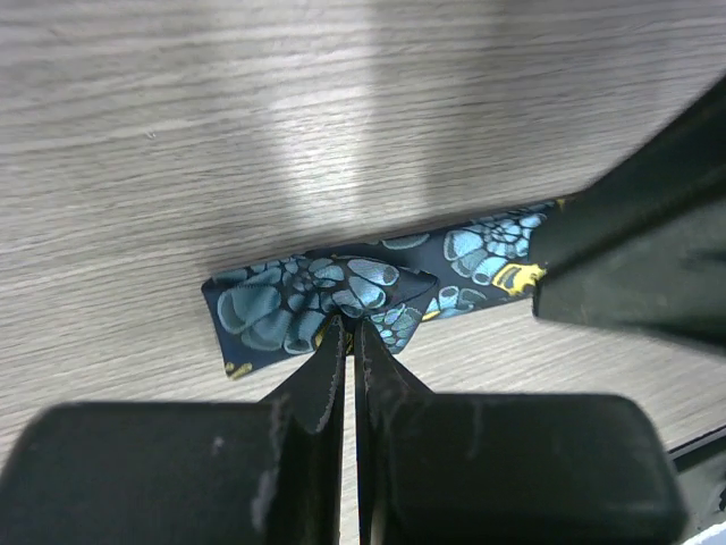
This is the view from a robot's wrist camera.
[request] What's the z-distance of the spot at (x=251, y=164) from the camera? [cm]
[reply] 13.7
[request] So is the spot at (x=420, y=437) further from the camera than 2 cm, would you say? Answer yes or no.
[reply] Yes
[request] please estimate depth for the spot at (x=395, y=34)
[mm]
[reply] 138
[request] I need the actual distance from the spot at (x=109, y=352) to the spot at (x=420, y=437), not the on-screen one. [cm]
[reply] 13.9
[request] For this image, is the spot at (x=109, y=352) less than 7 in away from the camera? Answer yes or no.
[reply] Yes
